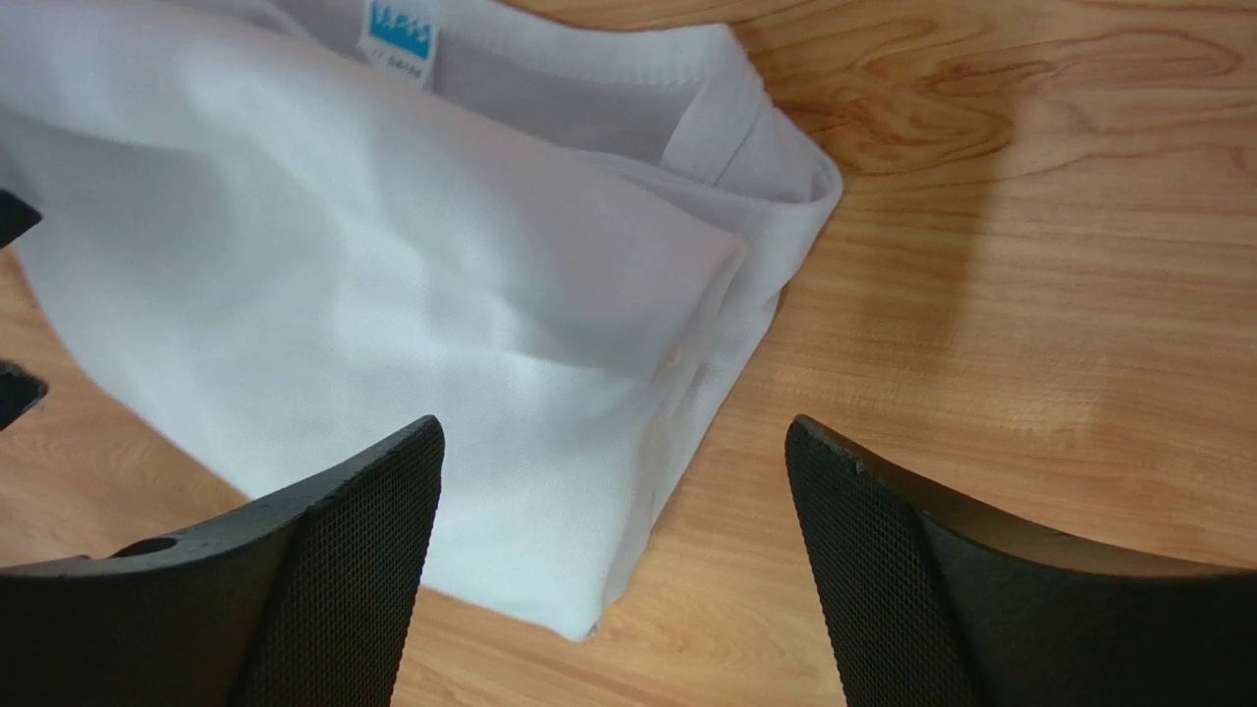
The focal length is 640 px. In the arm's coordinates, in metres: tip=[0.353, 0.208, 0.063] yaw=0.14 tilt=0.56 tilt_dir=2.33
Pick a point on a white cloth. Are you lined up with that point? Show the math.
White cloth: pixel (351, 248)
Spot straight below the gripper: (635, 399)
Gap right in the image ≈ -0.087 m
Gap up in the image ≈ 0.030 m
Image right, in the arm's axes = (cos(yaw), sin(yaw)) = (cos(0.14), sin(0.14)) = (0.990, 0.140)
Image up, in the arm's axes = (-sin(yaw), cos(yaw)) = (-0.140, 0.990)
Move = gap right × image right + gap up × image up = -0.087 × (0.990, 0.140) + 0.030 × (-0.140, 0.990) = (-0.090, 0.018) m
New position = tip + move = (0.353, 0.208) + (-0.090, 0.018) = (0.263, 0.226) m
Distance to move = √((-0.090)² + 0.018²) = 0.092 m
Lined up (within 0.02 m)? 0.092 ≥ 0.02, so no
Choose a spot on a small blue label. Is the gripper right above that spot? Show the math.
Small blue label: pixel (399, 30)
Spot straight below the gripper: (635, 399)
Gap right in the image ≈ -0.082 m
Gap up in the image ≈ 0.086 m
Image right, in the arm's axes = (cos(yaw), sin(yaw)) = (cos(0.14), sin(0.14)) = (0.990, 0.140)
Image up, in the arm's axes = (-sin(yaw), cos(yaw)) = (-0.140, 0.990)
Move = gap right × image right + gap up × image up = -0.082 × (0.990, 0.140) + 0.086 × (-0.140, 0.990) = (-0.093, 0.074) m
New position = tip + move = (0.353, 0.208) + (-0.093, 0.074) = (0.260, 0.282) m
Distance to move = √((-0.093)² + 0.074²) = 0.119 m
Lined up (within 0.02 m)? 0.119 ≥ 0.02, so no
